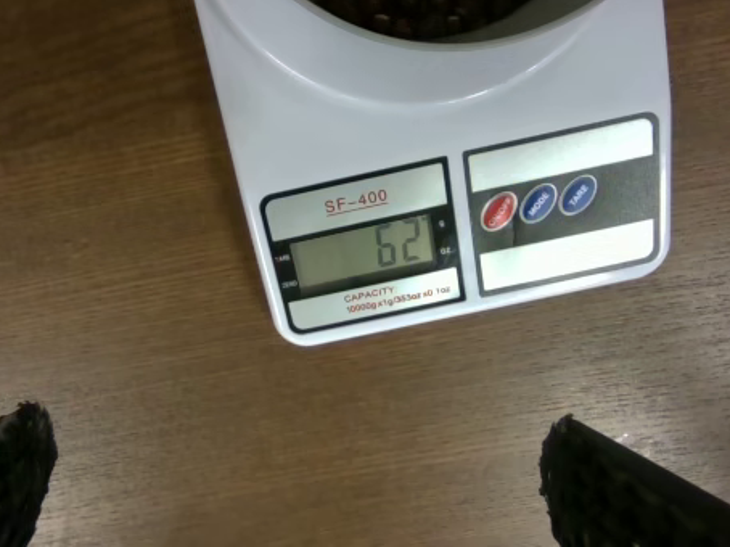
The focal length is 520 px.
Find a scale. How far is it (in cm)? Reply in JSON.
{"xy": [452, 163], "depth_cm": 18.4}
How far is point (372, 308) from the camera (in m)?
0.201
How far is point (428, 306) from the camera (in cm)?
20.0
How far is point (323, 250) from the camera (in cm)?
19.4
